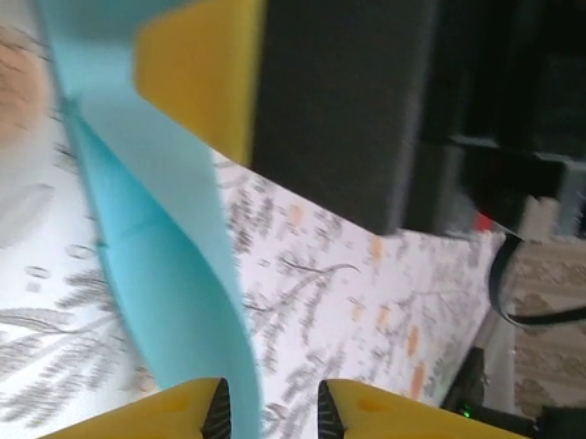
What's the straight distance from the spot at column 465, row 311 over to the spot at column 52, row 208, in cm? Tell me briefly.
About 44.3 centimetres apart.
For this image, determine the depth of the spot at column 52, row 208. I need it in cm. Tell me briefly.
Around 12.8 centimetres.
Need depth of the spot at column 279, row 171 from the camera. I need it in cm. Tell me briefly.
Estimated at 10.1 centimetres.
Of the two, the spot at column 144, row 113 and the spot at column 465, row 311, which one is farther back? Tell me briefly.
The spot at column 465, row 311 is further away.
